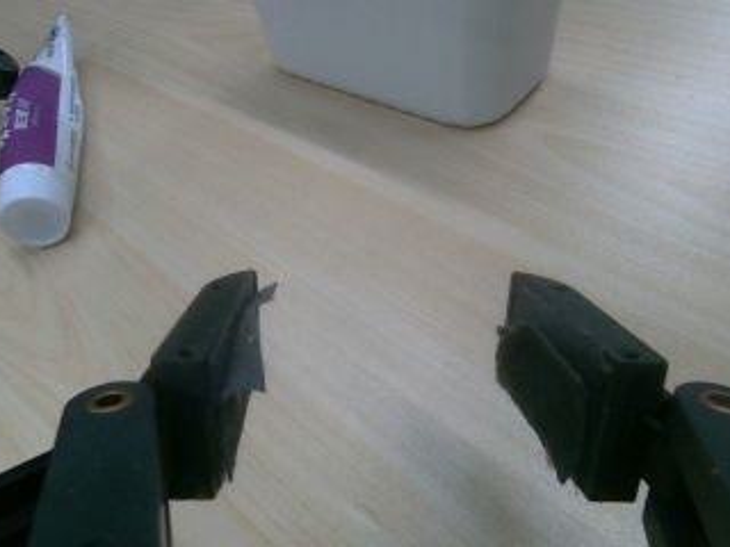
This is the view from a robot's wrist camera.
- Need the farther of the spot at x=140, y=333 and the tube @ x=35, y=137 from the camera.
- The tube @ x=35, y=137
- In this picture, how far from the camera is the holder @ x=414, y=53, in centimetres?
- 20.8 centimetres
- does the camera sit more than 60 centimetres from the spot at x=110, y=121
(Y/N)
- N
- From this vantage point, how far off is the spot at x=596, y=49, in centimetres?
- 24.9 centimetres
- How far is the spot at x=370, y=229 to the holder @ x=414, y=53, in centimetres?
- 7.8 centimetres
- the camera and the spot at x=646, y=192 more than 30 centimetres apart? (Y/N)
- N
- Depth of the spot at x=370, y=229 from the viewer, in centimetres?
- 19.5 centimetres
